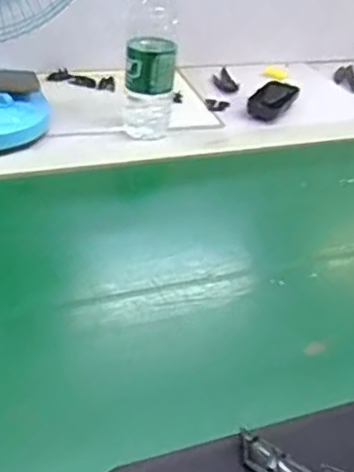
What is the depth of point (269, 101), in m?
0.869
